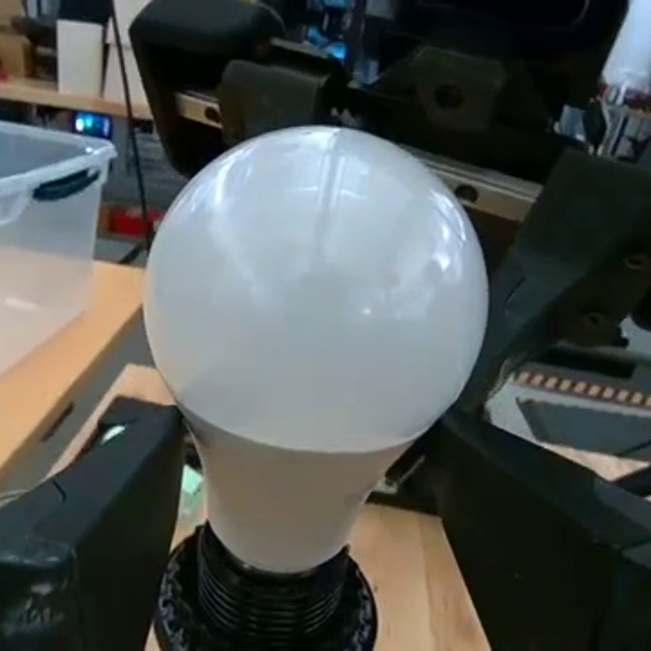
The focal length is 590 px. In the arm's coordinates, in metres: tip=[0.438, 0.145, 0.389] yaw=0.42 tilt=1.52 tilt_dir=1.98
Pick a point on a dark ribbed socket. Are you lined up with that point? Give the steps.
Dark ribbed socket: at (264, 606)
Where the gripper would land if lowered straight down: (294, 557)
Error right in the picture: about -0.005 m
Error up in the picture: about -0.006 m
Picture right, in the arm's axes = (cos(yaw), sin(yaw)) = (cos(0.42), sin(0.42)) = (0.913, 0.408)
Picture up, in the arm's axes = (-sin(yaw), cos(yaw)) = (-0.408, 0.913)
Move = error right * picture right + error up * picture up = -0.005 * (0.913, 0.408) + (-0.006) * (-0.408, 0.913) = (-0.002, -0.008) m
Target = tip + move = (0.438, 0.145) + (-0.002, -0.008) = (0.436, 0.137) m
Distance to move = sqrt((-0.002)^2 + (-0.008)^2) = 0.008 m
Lined up (within 0.02 m)? 0.008 < 0.02, so yes
